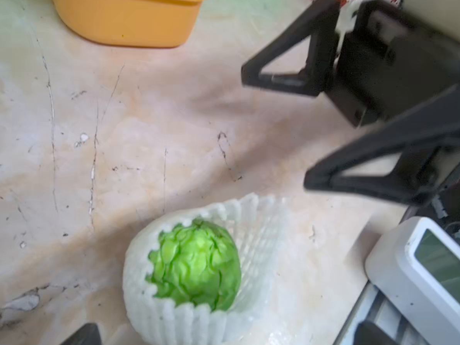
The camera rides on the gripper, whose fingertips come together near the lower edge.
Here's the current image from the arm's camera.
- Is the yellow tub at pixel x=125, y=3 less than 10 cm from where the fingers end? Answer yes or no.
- no
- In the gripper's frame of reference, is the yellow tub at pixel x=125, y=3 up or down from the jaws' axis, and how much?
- up 12.3 cm
